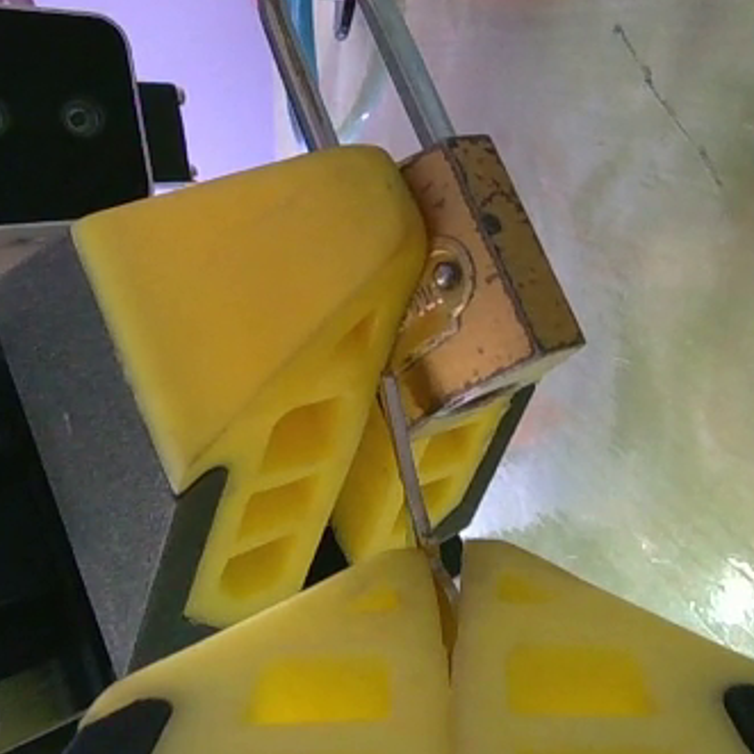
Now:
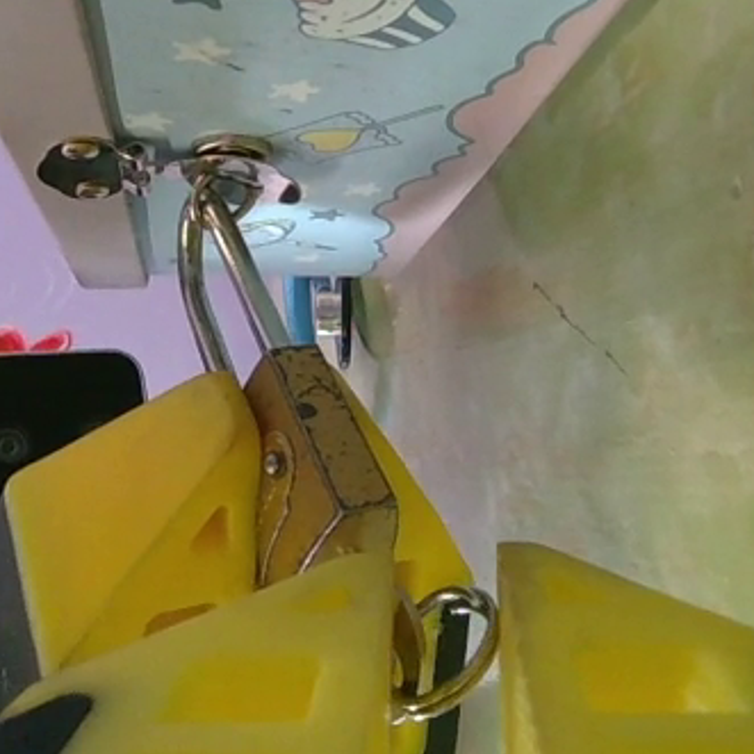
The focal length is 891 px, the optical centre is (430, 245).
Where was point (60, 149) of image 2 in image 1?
moved
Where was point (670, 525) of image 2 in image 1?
[725, 378]
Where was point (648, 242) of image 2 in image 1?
out of view
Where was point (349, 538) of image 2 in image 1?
moved
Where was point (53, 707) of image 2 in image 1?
on the gripper
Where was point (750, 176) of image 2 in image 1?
out of view
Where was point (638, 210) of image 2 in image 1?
out of view
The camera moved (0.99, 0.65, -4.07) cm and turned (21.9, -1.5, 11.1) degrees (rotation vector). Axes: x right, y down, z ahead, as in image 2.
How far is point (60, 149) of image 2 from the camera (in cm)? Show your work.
Same point in image 1: it moved, so can't triangulate
Estimated depth ~ 12.5 cm
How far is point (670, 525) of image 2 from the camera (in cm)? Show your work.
Same point in image 1: (725, 378)
Lens distortion: small
Corrected for the turn = (725, 378) rotated by (-21.9, 1.5, -11.1) degrees = (851, 693)
Parallax in x = 851 - 670 = 181 px
Pixels from centre = 851 - 430 = 421 px
Depth = (focal length * move right - pixels from centre * move ahead) / parallax = (891 * 0.99 - 421 * (-4.07)) / 181 = (882.09 - (-1713.47)) / 181 = 2595.56 / 181 = 14.3 cm
